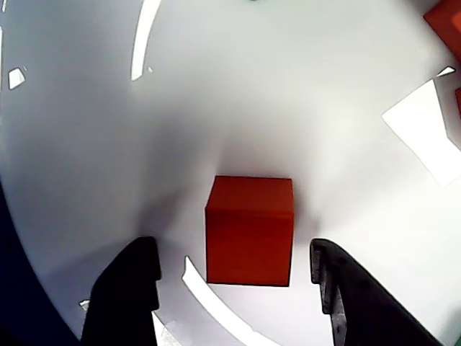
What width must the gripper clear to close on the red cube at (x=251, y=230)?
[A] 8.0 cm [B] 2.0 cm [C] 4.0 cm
B
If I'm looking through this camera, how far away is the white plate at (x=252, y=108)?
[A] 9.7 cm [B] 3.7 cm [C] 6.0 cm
A
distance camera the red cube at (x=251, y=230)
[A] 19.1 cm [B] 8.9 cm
B
